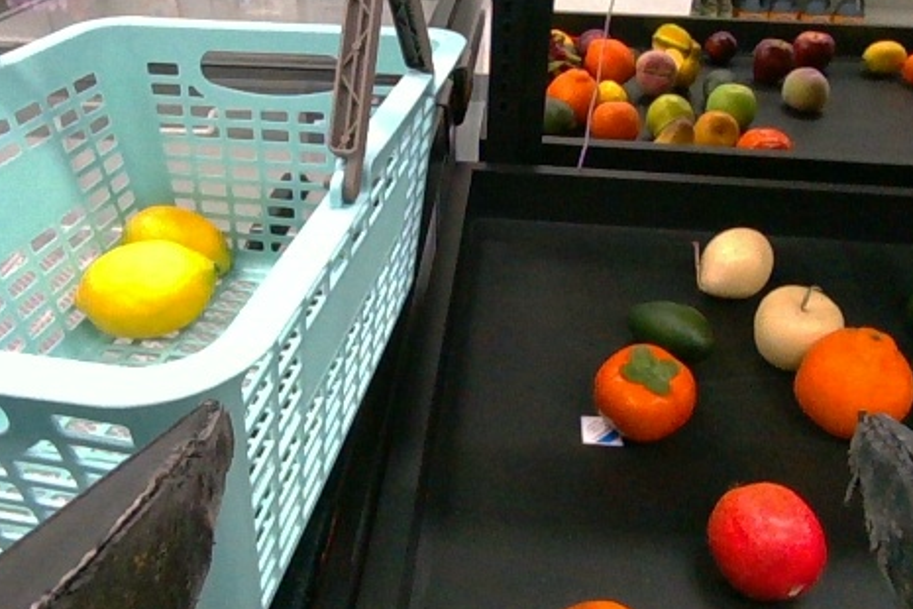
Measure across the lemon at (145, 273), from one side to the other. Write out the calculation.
True size ≈ 6.3 cm
Edge pixels: (145, 240), (145, 336)
Apparent size = 336 − 240 = 96 px
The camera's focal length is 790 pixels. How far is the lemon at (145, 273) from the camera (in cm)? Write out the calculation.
Depth = focal length × true size / apparent size = 790 × 6.3 / 96 = 51.8 cm
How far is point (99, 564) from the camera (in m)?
0.072
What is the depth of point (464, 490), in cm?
64.3
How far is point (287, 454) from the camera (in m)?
0.338
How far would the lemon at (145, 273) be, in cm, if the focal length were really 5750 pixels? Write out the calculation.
Depth = focal length × true size / apparent size = 5750 × 6.3 / 96 = 377.3 cm
